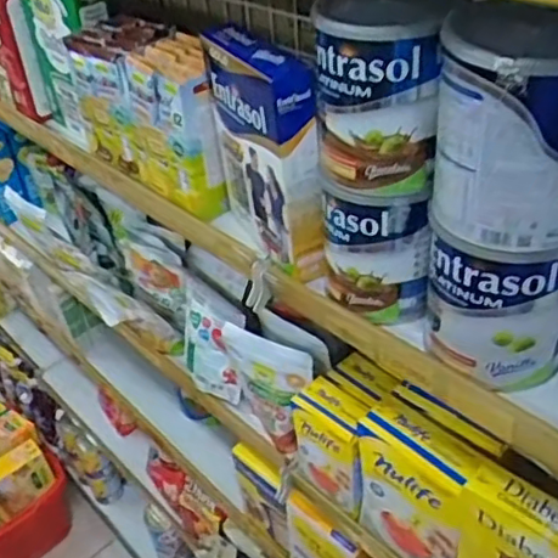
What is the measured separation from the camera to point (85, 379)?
155.8 cm

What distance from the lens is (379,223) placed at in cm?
51.1

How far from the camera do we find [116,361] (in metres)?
1.283

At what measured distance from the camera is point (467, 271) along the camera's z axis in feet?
1.496

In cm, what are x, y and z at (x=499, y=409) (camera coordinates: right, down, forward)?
(14.7, 8.7, 48.2)

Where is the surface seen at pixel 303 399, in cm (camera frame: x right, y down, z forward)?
(2.5, 12.4, 73.1)

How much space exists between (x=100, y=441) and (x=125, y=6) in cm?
89.5

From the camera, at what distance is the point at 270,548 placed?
1.036 meters

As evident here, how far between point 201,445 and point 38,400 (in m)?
0.749

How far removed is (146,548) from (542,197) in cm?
143.0

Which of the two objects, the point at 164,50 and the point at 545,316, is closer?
the point at 545,316

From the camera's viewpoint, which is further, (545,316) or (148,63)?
(148,63)

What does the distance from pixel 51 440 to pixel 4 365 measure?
0.278m

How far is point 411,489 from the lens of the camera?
639mm

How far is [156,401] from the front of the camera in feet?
4.109

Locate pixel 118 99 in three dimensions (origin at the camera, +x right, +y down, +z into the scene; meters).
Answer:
(-0.164, -0.183, 0.706)

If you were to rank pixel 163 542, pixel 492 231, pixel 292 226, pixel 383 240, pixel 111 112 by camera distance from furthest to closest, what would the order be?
1. pixel 163 542
2. pixel 111 112
3. pixel 292 226
4. pixel 383 240
5. pixel 492 231

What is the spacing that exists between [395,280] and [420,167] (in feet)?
0.314

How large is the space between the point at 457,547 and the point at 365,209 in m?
0.335

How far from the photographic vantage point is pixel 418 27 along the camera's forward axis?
41.9 centimetres

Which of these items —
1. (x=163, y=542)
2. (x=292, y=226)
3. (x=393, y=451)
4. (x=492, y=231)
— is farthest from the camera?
(x=163, y=542)

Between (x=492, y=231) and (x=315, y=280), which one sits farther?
(x=315, y=280)

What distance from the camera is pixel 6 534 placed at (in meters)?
1.573
